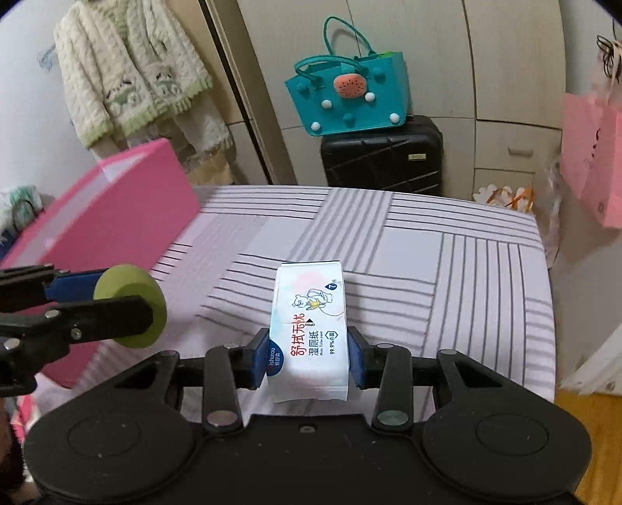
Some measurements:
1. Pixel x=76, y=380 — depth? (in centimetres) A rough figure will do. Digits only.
21
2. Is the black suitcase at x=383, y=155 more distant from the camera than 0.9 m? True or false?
False.
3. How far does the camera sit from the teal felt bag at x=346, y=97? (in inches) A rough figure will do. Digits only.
26
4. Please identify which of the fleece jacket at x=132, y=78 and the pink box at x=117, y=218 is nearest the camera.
pink box
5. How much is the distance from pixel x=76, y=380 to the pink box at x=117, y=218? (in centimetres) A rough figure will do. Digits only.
17
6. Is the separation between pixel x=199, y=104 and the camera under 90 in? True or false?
True.
